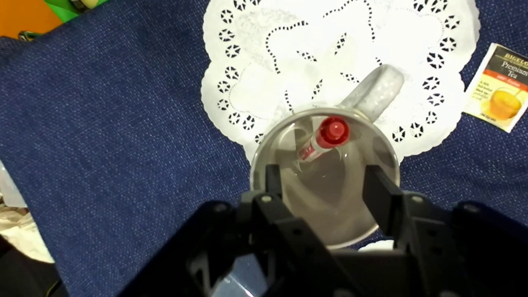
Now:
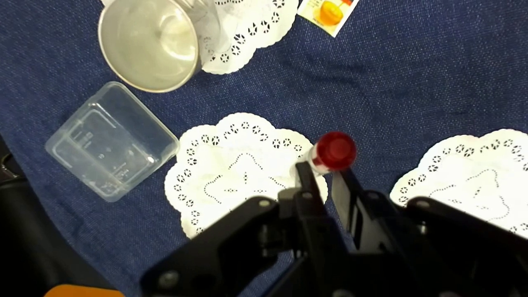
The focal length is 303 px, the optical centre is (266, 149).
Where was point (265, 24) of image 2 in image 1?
[416, 126]
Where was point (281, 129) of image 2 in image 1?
hidden
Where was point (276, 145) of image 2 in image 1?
hidden
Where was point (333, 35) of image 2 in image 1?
[507, 130]
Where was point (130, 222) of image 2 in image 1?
out of view
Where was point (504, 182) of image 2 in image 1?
out of view
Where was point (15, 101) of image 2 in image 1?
[92, 246]
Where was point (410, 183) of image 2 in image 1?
out of view
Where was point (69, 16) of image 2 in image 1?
[167, 142]
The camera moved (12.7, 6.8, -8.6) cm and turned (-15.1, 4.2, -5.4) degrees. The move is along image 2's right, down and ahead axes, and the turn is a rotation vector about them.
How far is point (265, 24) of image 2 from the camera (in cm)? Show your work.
Match in image 1: (416, 126)
Lens distortion: small
With the camera's turn undone = (416, 126) rotated by (15.1, -4.2, 5.4) degrees = (401, 58)
Parallax in x = 401 - 265 = 136 px
Pixels from centre = 401 - 266 = 135 px
Depth = (focal length · move right - pixels from centre · move ahead) / parallax = (303 · 12.7 - 135 · (-8.6)) / 136 = (3848.1 - (-1161)) / 136 = 5009.1 / 136 = 36.8 cm
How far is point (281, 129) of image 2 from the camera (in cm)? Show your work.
Match in image 1: hidden, so can't triangulate
Estimated depth ≈ 43.0 cm
